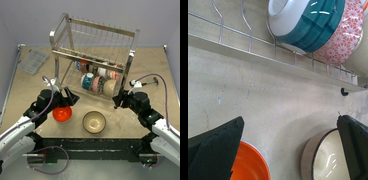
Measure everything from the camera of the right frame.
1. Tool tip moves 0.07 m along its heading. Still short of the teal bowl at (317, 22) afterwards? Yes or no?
Yes.
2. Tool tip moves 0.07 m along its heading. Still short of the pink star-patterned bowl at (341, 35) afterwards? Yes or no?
Yes.
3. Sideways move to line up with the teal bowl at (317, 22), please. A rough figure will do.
Right: 3 cm.
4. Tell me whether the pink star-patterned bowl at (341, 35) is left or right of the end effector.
Right.
